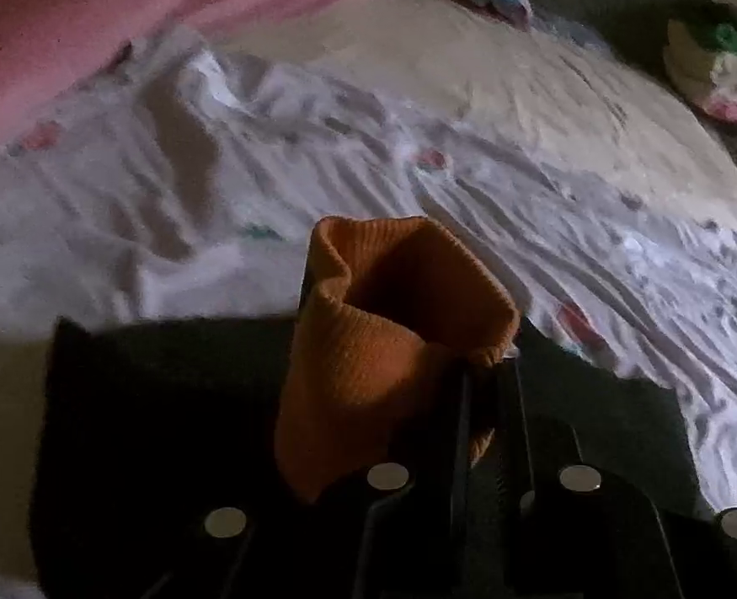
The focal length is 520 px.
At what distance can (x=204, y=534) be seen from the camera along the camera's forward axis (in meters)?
0.073

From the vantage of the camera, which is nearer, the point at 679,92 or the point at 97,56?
the point at 97,56

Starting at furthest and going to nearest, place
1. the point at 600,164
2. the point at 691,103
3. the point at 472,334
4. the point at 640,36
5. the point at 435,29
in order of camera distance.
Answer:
the point at 640,36 > the point at 691,103 > the point at 435,29 > the point at 600,164 > the point at 472,334

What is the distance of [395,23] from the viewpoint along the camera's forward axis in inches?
41.52

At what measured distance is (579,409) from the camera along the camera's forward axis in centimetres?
35.8

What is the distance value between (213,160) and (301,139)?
0.106 meters

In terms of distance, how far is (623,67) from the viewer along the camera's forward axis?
147.8 centimetres

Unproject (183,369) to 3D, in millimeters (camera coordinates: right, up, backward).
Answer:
(-114, -43, -300)

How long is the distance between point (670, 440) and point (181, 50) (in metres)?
0.669

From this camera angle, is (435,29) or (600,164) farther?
(435,29)

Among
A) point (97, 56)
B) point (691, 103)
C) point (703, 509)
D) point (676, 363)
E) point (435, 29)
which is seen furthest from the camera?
point (691, 103)

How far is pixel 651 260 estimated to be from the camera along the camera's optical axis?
56.5 centimetres

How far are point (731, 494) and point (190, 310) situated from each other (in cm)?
44.9

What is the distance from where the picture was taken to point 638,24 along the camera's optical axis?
5.206ft

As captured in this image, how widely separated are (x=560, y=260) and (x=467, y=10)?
1191 mm

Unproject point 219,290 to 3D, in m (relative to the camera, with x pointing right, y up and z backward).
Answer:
(-0.108, 0.005, -0.366)

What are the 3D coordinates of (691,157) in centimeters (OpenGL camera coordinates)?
(73.5, 32.2, -99.4)

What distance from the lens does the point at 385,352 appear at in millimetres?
114

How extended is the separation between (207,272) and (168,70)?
33.7 cm

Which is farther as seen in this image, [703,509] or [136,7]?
[136,7]

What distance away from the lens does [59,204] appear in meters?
0.389

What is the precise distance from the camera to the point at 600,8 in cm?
158.2

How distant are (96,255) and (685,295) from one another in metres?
0.607
